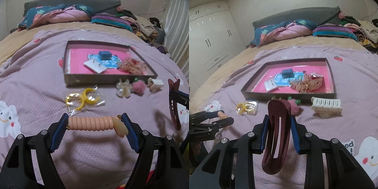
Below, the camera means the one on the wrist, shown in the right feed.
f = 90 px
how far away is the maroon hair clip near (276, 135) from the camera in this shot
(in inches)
4.3

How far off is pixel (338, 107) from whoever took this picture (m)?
0.167

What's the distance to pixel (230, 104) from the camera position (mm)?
316

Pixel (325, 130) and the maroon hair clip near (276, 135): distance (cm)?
11.8

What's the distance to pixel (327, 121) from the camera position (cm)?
18.0

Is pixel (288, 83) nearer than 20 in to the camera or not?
yes

